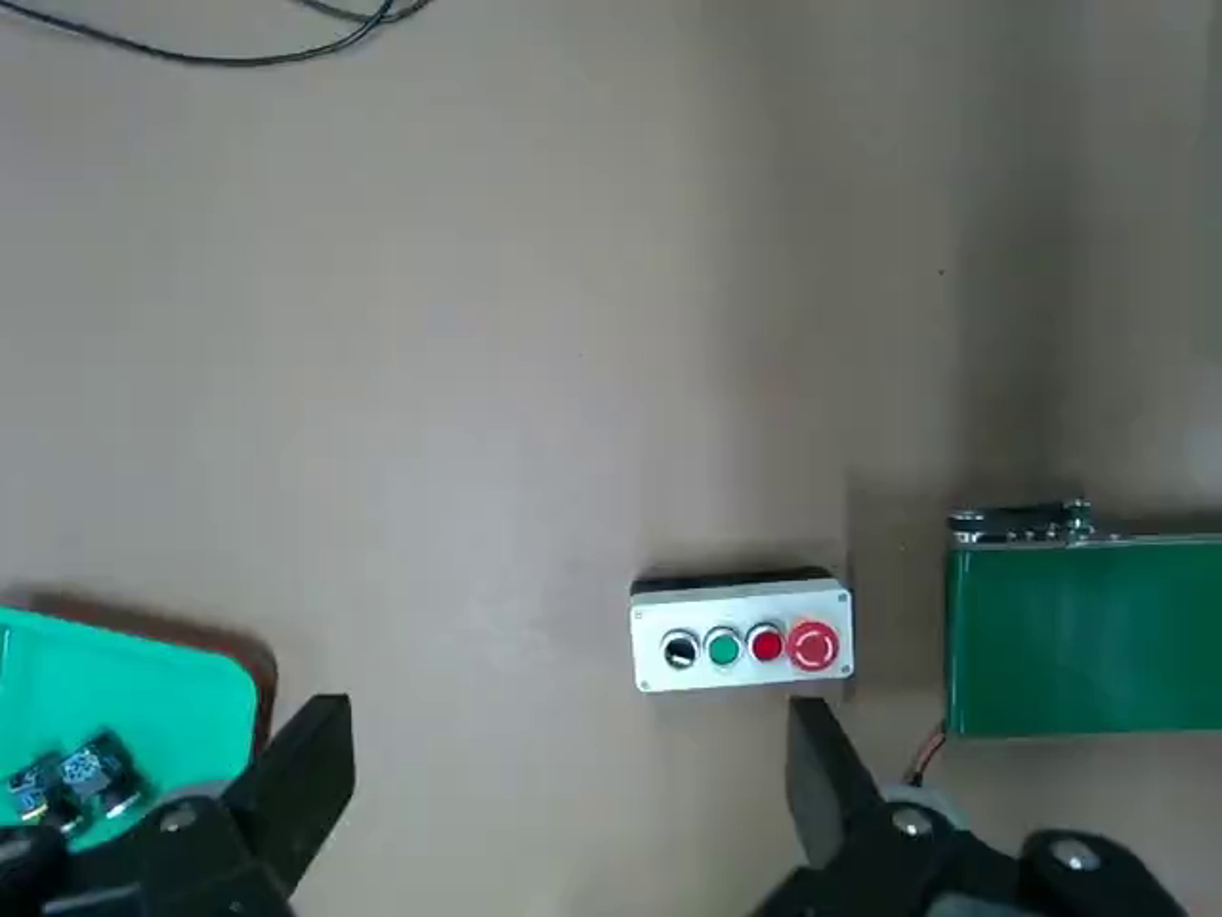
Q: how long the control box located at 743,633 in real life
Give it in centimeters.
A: 17.2 centimeters
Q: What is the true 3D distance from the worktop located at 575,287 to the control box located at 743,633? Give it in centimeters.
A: 30.7 centimeters
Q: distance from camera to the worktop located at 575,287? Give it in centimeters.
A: 60.7 centimeters
